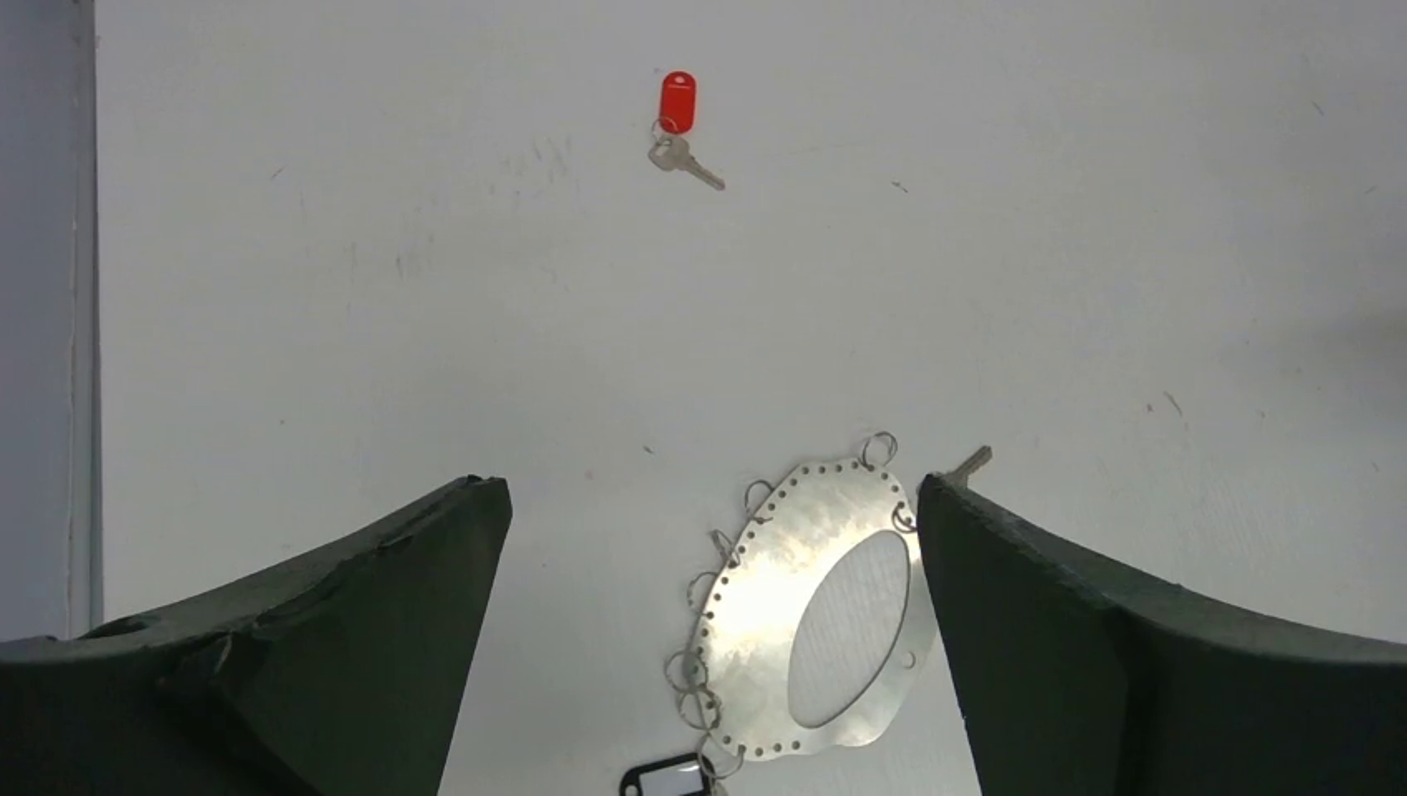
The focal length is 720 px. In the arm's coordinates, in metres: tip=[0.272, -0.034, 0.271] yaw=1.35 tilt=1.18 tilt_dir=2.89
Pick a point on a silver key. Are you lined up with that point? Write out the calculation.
Silver key: at (671, 156)
Where the gripper would land if lowered vertically: (676, 574)
Offset right in the picture ~ -0.009 m
Offset up in the picture ~ 0.261 m
Picture right, in the arm's axes = (cos(yaw), sin(yaw)) = (cos(1.35), sin(1.35)) = (0.219, 0.976)
Picture up, in the arm's axes = (-sin(yaw), cos(yaw)) = (-0.976, 0.219)
Move = offset right * picture right + offset up * picture up = -0.009 * (0.219, 0.976) + 0.261 * (-0.976, 0.219) = (-0.257, 0.048) m
Target = tip + move = (0.272, -0.034) + (-0.257, 0.048) = (0.015, 0.014) m
Distance to move = sqrt((-0.257)**2 + 0.048**2) = 0.261 m
Lined up (within 0.02 m)? 0.261 >= 0.02, so no
